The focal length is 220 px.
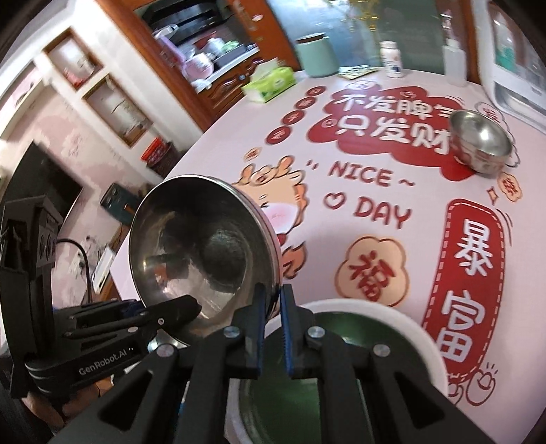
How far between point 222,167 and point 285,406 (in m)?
0.430

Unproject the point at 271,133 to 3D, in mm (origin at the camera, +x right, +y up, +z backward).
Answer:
(-2, 191, -436)

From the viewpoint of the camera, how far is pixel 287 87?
0.556 metres

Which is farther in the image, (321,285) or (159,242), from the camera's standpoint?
(321,285)

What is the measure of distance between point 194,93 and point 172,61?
276 millimetres

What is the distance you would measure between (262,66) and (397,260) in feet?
1.977

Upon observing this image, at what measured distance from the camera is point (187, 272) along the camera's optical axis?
0.174m

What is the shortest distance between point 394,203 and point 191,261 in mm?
239

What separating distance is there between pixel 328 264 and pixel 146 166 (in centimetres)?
150.0

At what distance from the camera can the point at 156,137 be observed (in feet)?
4.206

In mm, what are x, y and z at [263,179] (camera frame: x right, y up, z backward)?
(-16, 73, -360)

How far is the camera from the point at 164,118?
4.632 ft

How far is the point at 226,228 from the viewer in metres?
0.165

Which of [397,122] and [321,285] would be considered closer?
[321,285]

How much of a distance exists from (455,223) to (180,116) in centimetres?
160.7

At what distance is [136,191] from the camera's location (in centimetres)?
147.2

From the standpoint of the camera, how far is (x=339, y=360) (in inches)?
2.33

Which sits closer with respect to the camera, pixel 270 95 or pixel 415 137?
pixel 415 137

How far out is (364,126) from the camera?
33.4cm

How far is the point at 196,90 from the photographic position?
1135 millimetres

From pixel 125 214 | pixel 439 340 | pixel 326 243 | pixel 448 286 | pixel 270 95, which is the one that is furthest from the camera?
pixel 125 214

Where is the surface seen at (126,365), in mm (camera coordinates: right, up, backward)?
(-77, -74, -73)

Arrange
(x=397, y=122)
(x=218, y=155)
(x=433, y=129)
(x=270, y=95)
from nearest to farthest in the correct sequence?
1. (x=433, y=129)
2. (x=397, y=122)
3. (x=218, y=155)
4. (x=270, y=95)
